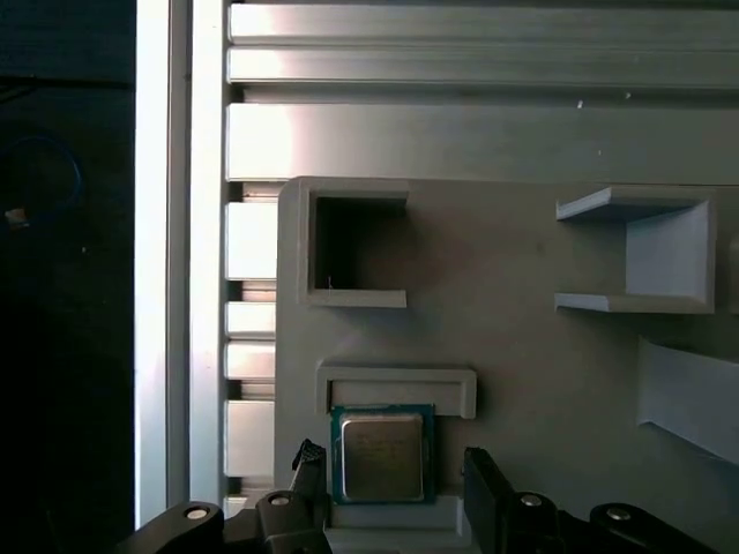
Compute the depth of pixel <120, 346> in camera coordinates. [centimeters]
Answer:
Depth: 103.6 centimeters.
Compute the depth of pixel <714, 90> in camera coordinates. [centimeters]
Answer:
Depth: 18.1 centimeters.
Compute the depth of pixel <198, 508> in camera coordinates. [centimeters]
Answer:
Depth: 10.3 centimeters.
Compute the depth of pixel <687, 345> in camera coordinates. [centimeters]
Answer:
Depth: 17.6 centimeters.
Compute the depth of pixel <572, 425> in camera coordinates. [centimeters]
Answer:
Depth: 17.7 centimeters.
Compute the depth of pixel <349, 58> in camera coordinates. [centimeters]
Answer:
Depth: 18.2 centimeters.
